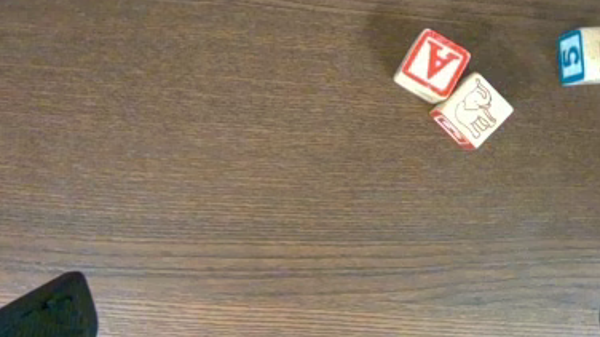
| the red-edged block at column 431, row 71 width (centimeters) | 3.2 |
